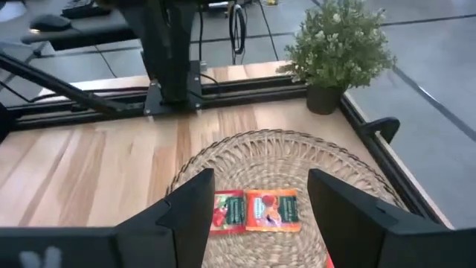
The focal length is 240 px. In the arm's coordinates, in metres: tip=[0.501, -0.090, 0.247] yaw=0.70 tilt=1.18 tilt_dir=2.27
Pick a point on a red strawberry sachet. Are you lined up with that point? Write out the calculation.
Red strawberry sachet: pixel (228, 208)
Going straight down, the gripper lands: below the picture
Gap right in the picture: about -0.029 m
Gap up in the picture: about 0.127 m
Picture right, in the arm's axes = (cos(yaw), sin(yaw)) = (cos(0.70), sin(0.70)) = (0.765, 0.644)
Picture up, in the arm's axes = (-sin(yaw), cos(yaw)) = (-0.644, 0.765)
Move = gap right * picture right + gap up * picture up = -0.029 * (0.765, 0.644) + 0.127 * (-0.644, 0.765) = (-0.104, 0.078) m
New position = tip + move = (0.501, -0.090) + (-0.104, 0.078) = (0.397, -0.012) m
Length of the move = sqrt((-0.104)^2 + 0.078^2) = 0.130 m
Lined up (within 0.02 m)? 0.130 >= 0.02, so no
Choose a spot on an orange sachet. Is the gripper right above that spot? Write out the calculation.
Orange sachet: pixel (271, 204)
Going straight down, the gripper lands: below the picture
Gap right in the picture: about 0.036 m
Gap up in the picture: about 0.129 m
Picture right, in the arm's axes = (cos(yaw), sin(yaw)) = (cos(0.70), sin(0.70)) = (0.765, 0.644)
Picture up, in the arm's axes = (-sin(yaw), cos(yaw)) = (-0.644, 0.765)
Move = gap right * picture right + gap up * picture up = 0.036 * (0.765, 0.644) + 0.129 * (-0.644, 0.765) = (-0.056, 0.122) m
New position = tip + move = (0.501, -0.090) + (-0.056, 0.122) = (0.445, 0.032) m
Length of the move = sqrt((-0.056)^2 + 0.122^2) = 0.134 m
Lined up (within 0.02 m)? 0.134 >= 0.02, so no
